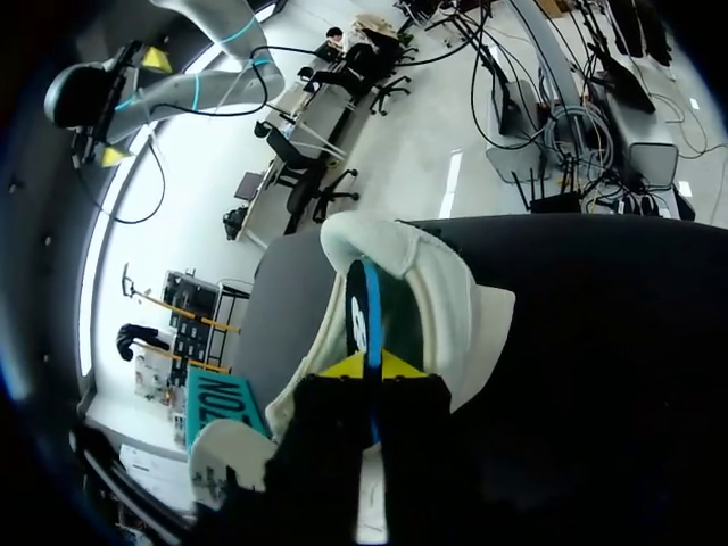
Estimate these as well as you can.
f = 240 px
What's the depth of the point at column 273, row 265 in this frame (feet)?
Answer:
Approximately 2 ft.
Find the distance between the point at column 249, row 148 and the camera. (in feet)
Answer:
9 ft or so.
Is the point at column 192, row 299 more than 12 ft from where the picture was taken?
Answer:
No.
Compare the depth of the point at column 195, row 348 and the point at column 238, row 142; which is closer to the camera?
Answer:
The point at column 195, row 348 is closest.
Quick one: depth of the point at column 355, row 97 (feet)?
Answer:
It's 8 ft away.
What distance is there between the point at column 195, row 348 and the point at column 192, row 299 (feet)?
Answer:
2 ft
